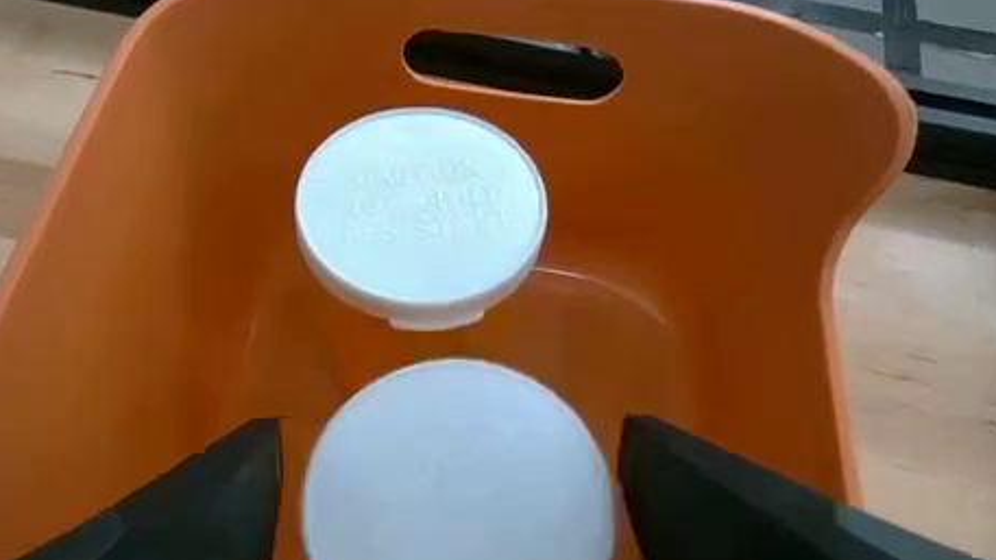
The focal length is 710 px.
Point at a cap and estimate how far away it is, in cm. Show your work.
Pixel: (419, 188)
Endpoints: (297, 218), (545, 218)
Apparent size = 545 - 297 = 248 px
True size ≈ 4.9 cm
Depth = focal length * true size / apparent size = 710 * 4.9 / 248 = 14.0 cm
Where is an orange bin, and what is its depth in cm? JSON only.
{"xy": [720, 168], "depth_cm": 16.5}
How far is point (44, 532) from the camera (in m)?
0.128
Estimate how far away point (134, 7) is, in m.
0.264
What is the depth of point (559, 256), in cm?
20.6
